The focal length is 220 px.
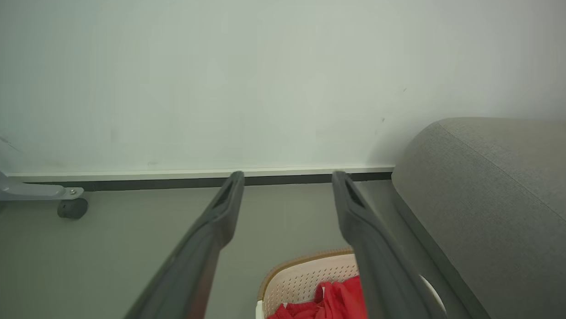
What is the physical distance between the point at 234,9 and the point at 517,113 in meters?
1.027

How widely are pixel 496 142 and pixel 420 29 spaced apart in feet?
1.103

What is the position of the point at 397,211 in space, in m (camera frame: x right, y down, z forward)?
(0.387, 0.174, 0.727)

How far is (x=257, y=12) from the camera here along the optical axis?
502mm

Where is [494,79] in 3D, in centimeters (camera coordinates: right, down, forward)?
(68.2, -25.8, 68.2)

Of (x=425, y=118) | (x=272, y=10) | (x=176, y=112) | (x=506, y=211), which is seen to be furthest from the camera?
(x=425, y=118)

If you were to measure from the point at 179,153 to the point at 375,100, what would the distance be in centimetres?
60.8

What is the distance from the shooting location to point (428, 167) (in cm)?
55.2

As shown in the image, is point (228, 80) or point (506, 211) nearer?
point (506, 211)

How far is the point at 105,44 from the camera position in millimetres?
491

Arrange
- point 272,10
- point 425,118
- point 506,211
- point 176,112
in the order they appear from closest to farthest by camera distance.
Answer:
point 506,211
point 272,10
point 176,112
point 425,118

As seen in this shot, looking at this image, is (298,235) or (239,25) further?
(298,235)

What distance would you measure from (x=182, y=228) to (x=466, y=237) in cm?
69.0

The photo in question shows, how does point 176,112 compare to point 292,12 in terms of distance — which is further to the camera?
point 176,112

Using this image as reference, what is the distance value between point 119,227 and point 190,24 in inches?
21.53

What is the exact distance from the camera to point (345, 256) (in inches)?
17.45

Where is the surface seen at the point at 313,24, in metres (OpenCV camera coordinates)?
(0.072, -0.316, 0.531)

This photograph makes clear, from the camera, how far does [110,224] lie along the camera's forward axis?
593 mm

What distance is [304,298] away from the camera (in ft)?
1.527

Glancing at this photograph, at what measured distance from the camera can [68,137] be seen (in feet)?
1.928

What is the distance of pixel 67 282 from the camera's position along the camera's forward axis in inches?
18.20

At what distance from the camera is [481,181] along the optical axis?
433mm

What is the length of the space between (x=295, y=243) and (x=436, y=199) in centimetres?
37.6
